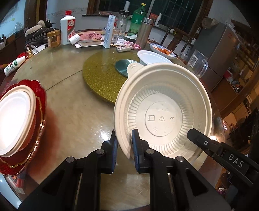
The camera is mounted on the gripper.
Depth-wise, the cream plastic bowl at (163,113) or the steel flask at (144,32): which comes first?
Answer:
the cream plastic bowl
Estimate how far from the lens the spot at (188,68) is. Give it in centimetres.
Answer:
39 cm
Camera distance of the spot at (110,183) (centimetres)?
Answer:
15 cm
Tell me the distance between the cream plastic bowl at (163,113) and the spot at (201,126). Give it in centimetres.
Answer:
7 cm
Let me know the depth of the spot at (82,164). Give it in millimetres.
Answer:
66 mm
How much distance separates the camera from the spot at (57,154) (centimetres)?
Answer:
15 cm
